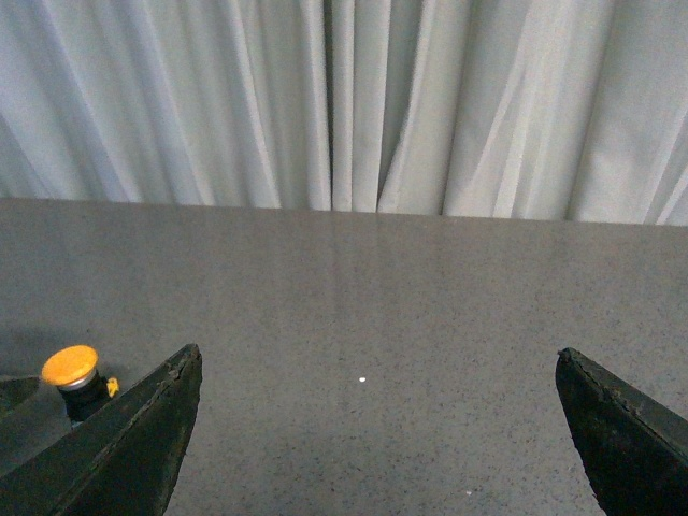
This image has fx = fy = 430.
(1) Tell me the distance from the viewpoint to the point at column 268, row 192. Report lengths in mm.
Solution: 710 millimetres
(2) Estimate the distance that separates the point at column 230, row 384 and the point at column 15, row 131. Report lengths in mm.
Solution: 630 millimetres
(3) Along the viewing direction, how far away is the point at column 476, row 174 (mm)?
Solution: 607 millimetres
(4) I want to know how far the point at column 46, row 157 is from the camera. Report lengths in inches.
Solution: 29.2 inches
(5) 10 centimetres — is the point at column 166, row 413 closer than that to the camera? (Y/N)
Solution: Y
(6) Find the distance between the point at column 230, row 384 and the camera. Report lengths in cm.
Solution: 40.0 centimetres
